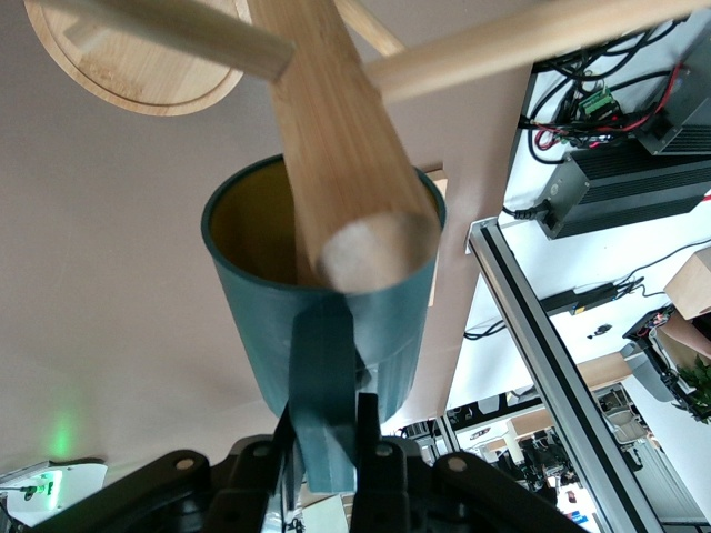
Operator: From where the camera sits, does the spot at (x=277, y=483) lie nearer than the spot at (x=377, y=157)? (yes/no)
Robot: no
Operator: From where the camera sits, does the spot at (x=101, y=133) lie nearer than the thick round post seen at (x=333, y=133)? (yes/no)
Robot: no
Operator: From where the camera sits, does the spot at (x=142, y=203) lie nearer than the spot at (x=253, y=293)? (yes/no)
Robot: no
